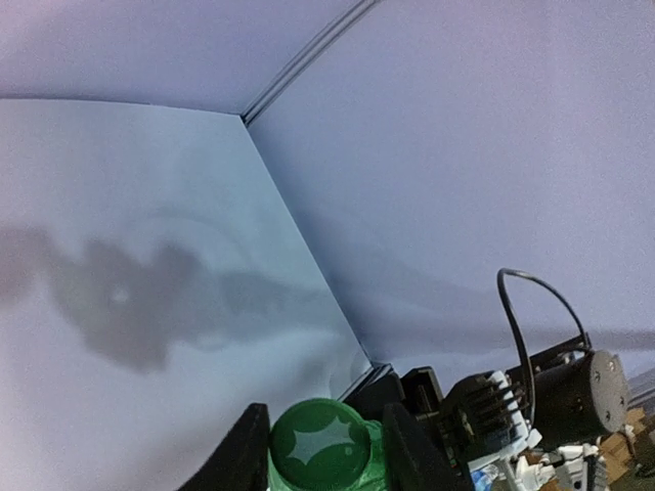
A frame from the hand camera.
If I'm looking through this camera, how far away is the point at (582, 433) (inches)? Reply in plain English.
Relative to the camera, the point at (582, 433) sits at a depth of 6 inches.

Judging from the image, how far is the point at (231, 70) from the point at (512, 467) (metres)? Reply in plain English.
A straight line from the point at (231, 70) to the point at (512, 467) would be 1.58 metres long.

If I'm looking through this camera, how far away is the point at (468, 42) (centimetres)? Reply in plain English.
Seen from the camera, the point at (468, 42) lies at a depth of 58 centimetres.

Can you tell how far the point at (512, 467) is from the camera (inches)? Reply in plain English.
The point at (512, 467) sits 39 inches from the camera.

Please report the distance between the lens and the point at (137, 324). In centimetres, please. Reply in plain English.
The point at (137, 324) has a depth from the camera of 42 centimetres.

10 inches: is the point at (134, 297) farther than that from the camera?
yes

